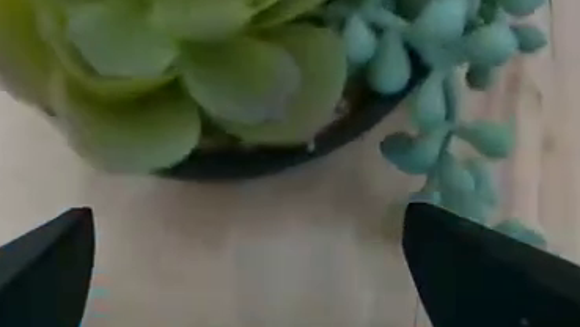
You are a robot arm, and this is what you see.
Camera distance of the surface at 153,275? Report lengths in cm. About 13.9 cm.
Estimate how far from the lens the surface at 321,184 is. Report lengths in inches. About 6.1 in.
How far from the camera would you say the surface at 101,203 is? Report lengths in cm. About 14.2 cm.
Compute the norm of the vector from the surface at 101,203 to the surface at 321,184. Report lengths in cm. About 6.4 cm.
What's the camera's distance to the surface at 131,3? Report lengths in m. About 0.080 m.
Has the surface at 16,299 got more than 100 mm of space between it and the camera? No.
